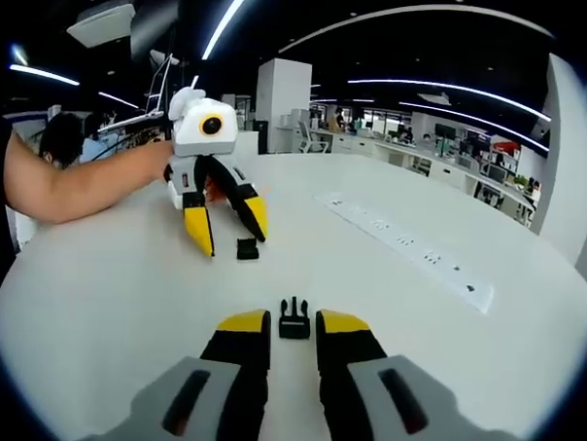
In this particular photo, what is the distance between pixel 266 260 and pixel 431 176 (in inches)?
83.33

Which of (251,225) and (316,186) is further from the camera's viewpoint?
(316,186)

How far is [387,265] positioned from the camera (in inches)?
7.21

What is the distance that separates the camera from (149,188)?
358mm

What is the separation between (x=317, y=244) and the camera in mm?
212

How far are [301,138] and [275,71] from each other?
6.705 feet

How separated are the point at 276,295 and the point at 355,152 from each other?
106.32 inches

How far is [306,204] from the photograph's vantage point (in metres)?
0.30

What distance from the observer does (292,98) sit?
165.77 inches

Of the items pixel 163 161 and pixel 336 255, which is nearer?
pixel 336 255

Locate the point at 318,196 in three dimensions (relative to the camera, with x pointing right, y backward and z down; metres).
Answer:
(0.041, -0.341, -0.041)

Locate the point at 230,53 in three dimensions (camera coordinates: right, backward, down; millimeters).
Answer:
(-1405, -3303, -3769)

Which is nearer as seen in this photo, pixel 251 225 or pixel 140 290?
pixel 140 290

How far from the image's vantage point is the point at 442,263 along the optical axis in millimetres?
184

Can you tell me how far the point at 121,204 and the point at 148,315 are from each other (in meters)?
0.29

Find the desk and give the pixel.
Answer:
(101, 293)

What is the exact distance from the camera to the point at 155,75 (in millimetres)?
610

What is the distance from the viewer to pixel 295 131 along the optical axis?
3623mm
